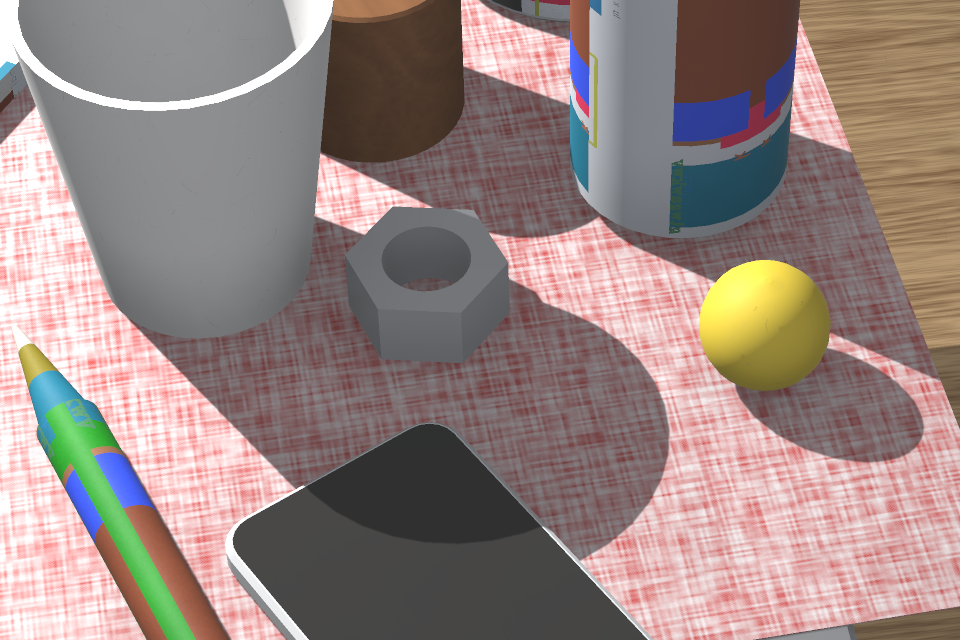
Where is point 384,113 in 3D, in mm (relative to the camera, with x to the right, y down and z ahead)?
(-27, -59, 797)

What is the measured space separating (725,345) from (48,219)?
0.202 metres

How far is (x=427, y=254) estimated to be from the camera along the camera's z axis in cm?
77.4

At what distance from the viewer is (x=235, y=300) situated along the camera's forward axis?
2.482 ft

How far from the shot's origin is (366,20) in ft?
2.531

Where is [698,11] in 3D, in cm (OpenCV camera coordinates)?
(5.6, -7.9, 71.9)

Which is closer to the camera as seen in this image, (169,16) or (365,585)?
(365,585)

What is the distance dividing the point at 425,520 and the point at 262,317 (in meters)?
0.089

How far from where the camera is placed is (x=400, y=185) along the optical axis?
2.644 ft

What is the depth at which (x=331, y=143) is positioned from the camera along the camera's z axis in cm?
80.9

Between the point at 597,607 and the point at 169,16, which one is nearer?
the point at 597,607

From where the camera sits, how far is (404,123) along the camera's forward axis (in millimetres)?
802

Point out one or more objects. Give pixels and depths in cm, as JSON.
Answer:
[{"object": "cup", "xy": [185, 171], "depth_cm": 70.8}]

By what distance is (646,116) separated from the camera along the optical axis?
2.459ft

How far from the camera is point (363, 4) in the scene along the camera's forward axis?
77.5 centimetres

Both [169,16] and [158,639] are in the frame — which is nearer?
[158,639]

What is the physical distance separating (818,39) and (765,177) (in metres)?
1.161

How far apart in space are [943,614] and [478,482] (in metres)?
0.915
